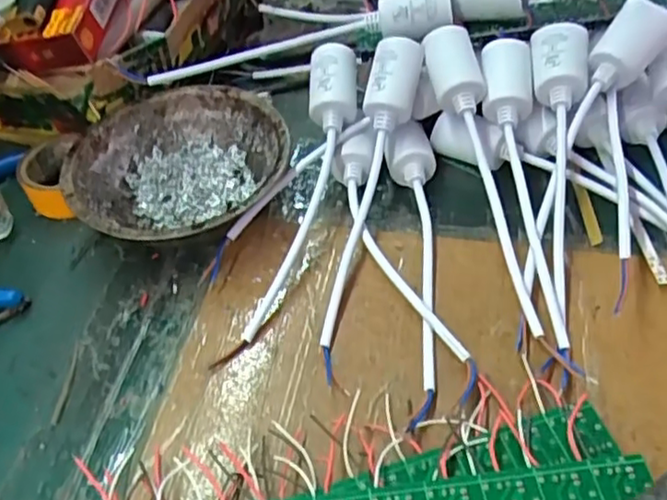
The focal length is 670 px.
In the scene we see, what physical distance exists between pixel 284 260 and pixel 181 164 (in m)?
0.10

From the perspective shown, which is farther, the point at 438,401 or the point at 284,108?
the point at 284,108

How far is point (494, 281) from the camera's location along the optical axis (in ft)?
1.15

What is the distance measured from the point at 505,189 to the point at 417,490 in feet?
0.69

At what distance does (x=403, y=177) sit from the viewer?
397 millimetres

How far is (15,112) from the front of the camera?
0.43 m

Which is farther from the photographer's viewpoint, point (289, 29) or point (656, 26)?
point (289, 29)

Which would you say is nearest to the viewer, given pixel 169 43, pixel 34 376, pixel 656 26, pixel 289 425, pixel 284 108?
pixel 289 425

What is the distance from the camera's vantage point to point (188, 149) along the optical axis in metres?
0.43

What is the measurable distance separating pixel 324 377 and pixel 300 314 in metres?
0.04

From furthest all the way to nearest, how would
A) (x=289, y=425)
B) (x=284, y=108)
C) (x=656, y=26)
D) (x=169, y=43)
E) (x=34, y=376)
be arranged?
1. (x=284, y=108)
2. (x=169, y=43)
3. (x=656, y=26)
4. (x=34, y=376)
5. (x=289, y=425)

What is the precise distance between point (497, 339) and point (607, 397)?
0.06 m

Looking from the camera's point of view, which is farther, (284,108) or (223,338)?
(284,108)

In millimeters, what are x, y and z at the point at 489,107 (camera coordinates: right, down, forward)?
(89, -81, 383)

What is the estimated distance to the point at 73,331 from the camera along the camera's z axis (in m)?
0.35

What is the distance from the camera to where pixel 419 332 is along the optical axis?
329 mm

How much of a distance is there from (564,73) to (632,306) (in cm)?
13.0

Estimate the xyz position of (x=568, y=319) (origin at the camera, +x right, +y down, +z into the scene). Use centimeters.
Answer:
(11.5, 3.4, 33.0)

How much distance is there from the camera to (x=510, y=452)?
10.54 inches

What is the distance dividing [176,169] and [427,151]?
0.15m

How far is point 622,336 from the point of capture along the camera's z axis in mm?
324

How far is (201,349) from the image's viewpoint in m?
0.33

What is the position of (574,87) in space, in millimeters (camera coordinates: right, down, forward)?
(132, -89, 369)
